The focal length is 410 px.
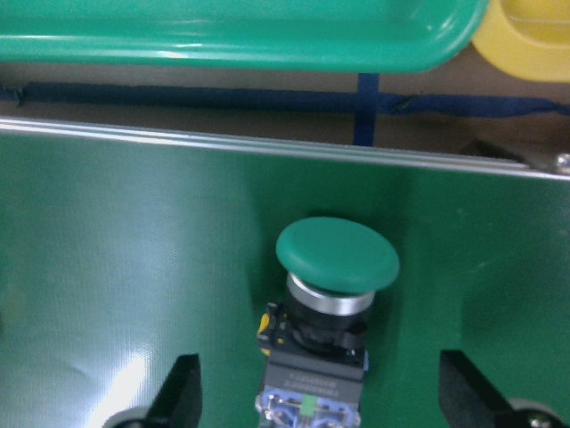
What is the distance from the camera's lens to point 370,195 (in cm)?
14.2

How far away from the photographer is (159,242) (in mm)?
157

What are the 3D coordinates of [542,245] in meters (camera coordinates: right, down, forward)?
(0.088, 0.011, 0.141)

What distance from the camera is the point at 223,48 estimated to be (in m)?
0.17

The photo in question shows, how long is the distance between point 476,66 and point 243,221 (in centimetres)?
13.0

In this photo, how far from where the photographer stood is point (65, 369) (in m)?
0.18

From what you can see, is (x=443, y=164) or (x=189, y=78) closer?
(x=443, y=164)

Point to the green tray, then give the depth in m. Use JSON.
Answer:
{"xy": [223, 40], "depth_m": 0.171}

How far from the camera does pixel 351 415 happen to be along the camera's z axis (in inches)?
5.36

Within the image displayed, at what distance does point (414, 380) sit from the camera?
0.17m

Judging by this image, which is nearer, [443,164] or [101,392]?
[443,164]

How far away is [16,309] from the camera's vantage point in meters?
0.17

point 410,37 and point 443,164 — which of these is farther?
point 410,37

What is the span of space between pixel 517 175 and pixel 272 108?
115mm

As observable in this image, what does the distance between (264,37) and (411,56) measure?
0.06 m

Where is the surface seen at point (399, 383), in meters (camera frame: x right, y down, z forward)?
(0.045, 0.068, 0.166)

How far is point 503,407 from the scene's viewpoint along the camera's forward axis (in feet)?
0.36

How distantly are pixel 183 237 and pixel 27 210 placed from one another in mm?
62
